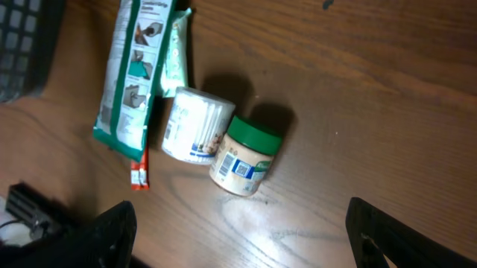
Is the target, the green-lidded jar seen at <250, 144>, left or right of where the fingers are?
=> right
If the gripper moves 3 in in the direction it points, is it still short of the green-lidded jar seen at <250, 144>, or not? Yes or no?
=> yes
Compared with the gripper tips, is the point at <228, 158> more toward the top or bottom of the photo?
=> top
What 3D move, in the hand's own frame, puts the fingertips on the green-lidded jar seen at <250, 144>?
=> right: 0.6 in / down: 2.1 in / forward: 6.7 in
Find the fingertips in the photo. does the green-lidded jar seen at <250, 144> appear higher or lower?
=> higher
